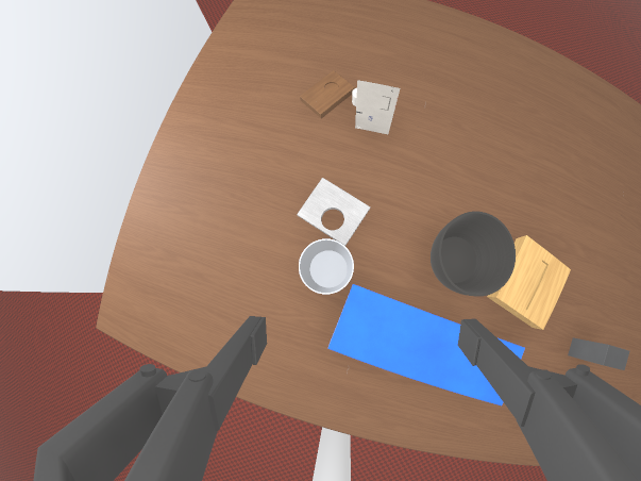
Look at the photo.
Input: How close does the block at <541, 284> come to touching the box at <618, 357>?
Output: roughly 3 inches
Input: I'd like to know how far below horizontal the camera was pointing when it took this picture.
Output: roughly 81 deg
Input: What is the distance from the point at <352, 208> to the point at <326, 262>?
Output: roughly 3 inches
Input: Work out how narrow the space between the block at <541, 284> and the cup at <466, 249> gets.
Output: roughly 1 inch
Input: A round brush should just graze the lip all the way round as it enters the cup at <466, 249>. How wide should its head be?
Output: roughly 3 inches
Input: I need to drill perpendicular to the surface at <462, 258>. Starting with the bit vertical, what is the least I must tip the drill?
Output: roughly 0 deg
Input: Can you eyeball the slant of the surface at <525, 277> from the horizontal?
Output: roughly 1 deg
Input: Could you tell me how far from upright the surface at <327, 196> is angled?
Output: roughly 90 deg
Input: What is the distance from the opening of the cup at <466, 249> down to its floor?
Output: roughly 3 inches
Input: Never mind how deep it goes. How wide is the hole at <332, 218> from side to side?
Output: roughly 1 inch
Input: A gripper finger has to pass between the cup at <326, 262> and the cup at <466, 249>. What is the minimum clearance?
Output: roughly 4 inches
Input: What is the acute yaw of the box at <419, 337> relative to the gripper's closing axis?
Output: roughly 20 deg
